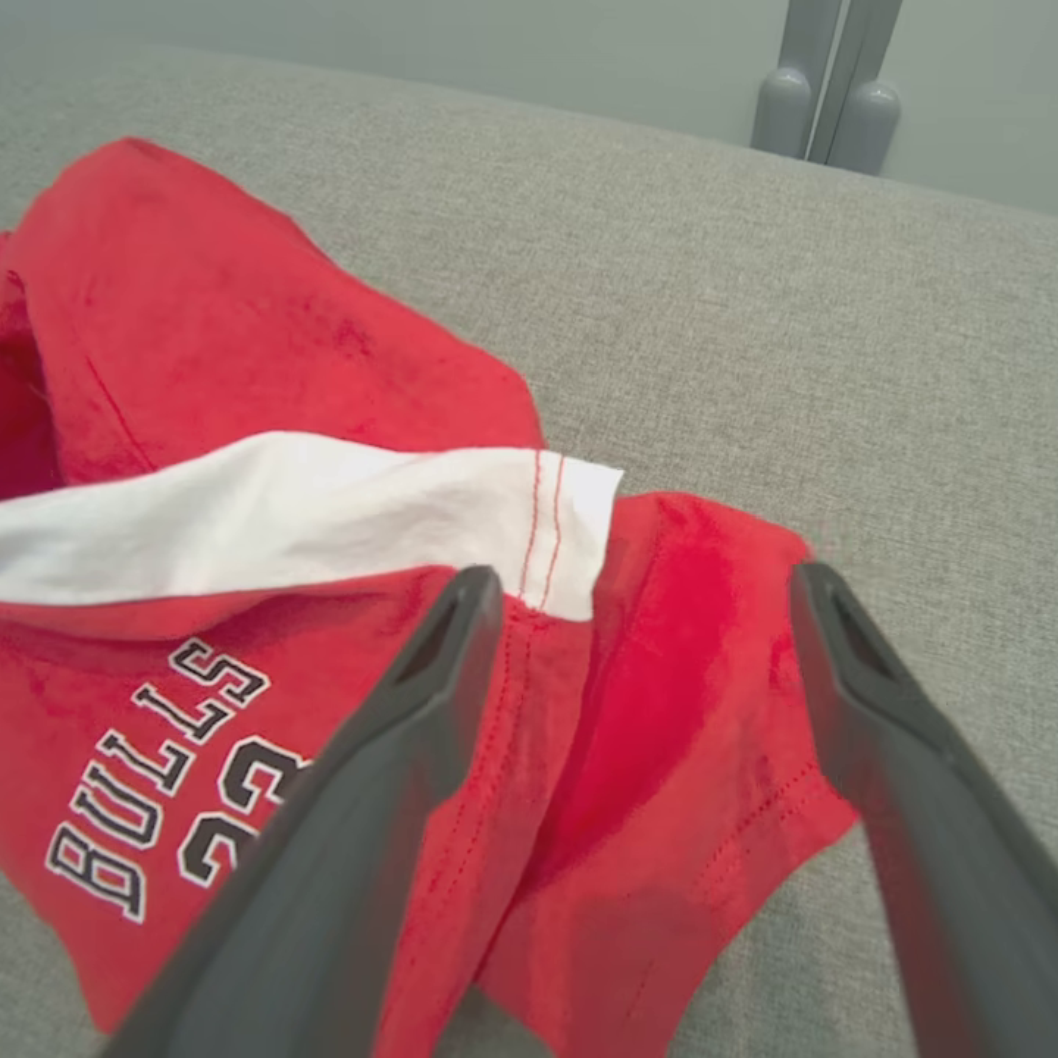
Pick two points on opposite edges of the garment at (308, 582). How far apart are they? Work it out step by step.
Physical size ≈ 16.0 cm
Edge pixels: (73, 958), (459, 342)
Size in the image = √((459 − 73)² + (958 − 342)²) = 727 px
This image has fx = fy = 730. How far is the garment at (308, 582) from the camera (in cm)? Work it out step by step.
Depth = focal length × physical size ÷ size in the image = 730 × 16.0 ÷ 727 = 16.1 cm
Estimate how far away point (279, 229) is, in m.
0.172
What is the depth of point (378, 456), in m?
0.150
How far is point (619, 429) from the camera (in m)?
0.232
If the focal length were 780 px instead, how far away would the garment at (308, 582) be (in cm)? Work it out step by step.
Depth = focal length × physical size ÷ size in the image = 780 × 16.0 ÷ 727 = 17.2 cm
